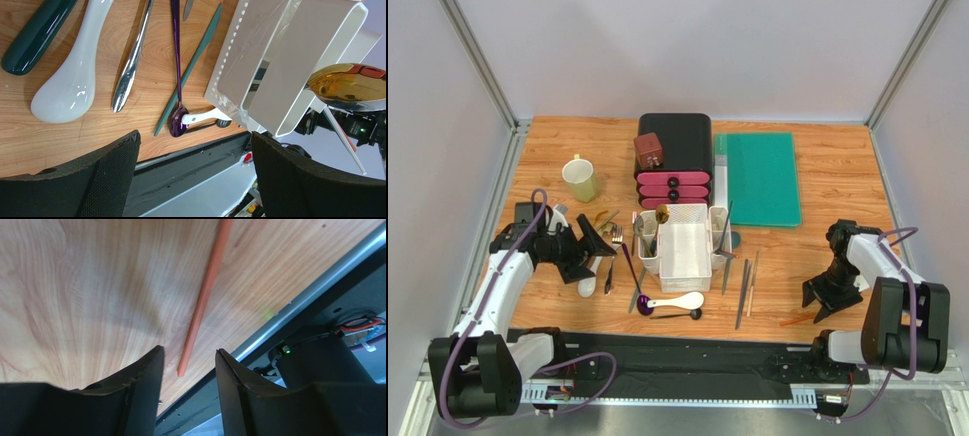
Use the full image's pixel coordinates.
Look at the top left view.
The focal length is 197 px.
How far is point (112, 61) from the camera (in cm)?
18.3
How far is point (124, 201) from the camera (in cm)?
11.8
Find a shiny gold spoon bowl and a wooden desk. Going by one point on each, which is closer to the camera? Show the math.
Shiny gold spoon bowl: pixel (349, 84), depth ≈ 14.5 cm
Wooden desk: pixel (54, 135), depth ≈ 18.3 cm
Depths: 14.5 < 18.3
Closer to the camera: shiny gold spoon bowl
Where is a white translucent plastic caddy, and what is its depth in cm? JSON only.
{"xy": [253, 54], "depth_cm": 20.0}
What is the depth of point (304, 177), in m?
0.075
